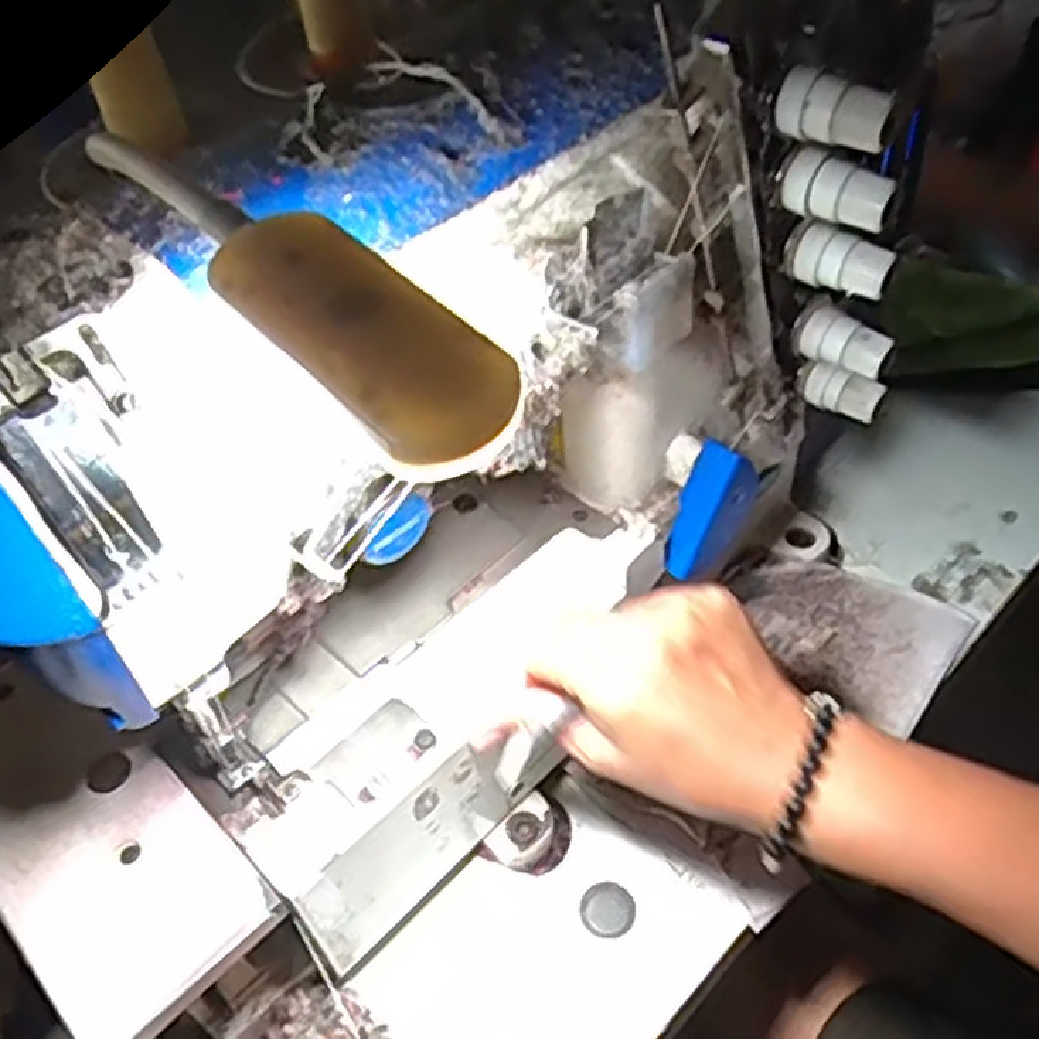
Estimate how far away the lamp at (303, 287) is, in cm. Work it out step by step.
Endpoints: (108, 133), (455, 478)
Real size ≈ 10.8 cm
Size in the image = √((455 - 108)² + (478 - 133)²) = 489 px
Focal length ≈ 980 px
Distance from the camera = focal length · real size / size in the image = 980 · 10.8 / 489 = 21.6 cm
